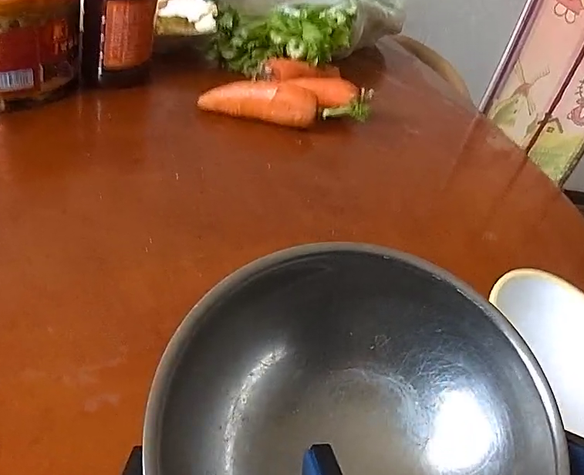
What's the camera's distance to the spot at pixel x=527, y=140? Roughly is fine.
1.87 metres

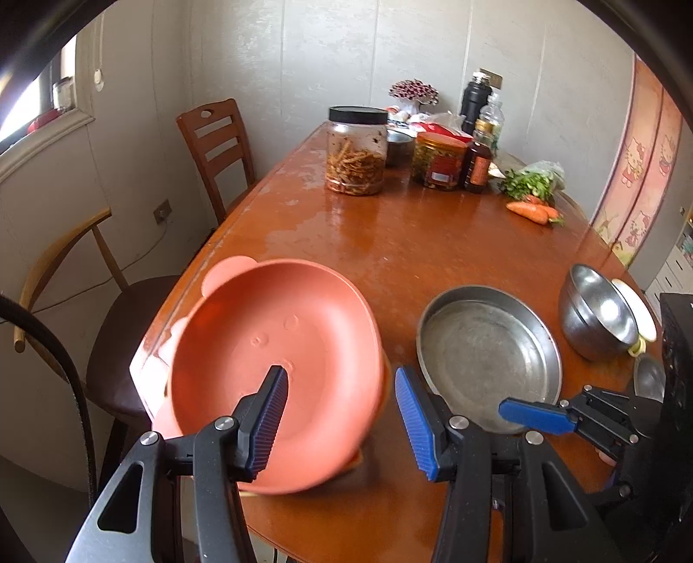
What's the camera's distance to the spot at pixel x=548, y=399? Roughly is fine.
0.16 metres

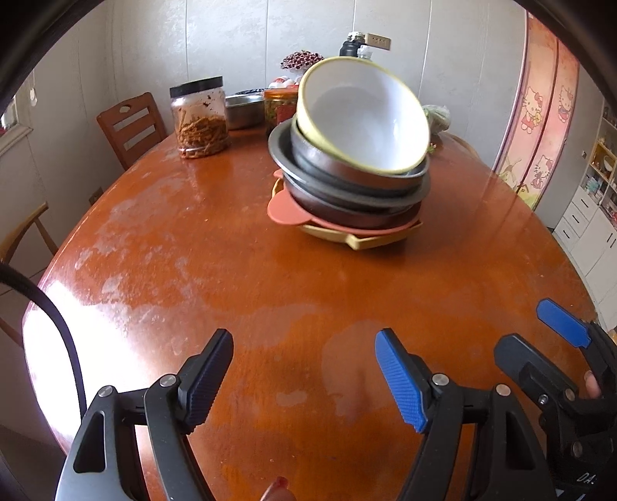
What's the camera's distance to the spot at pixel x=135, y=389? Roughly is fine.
0.11 metres

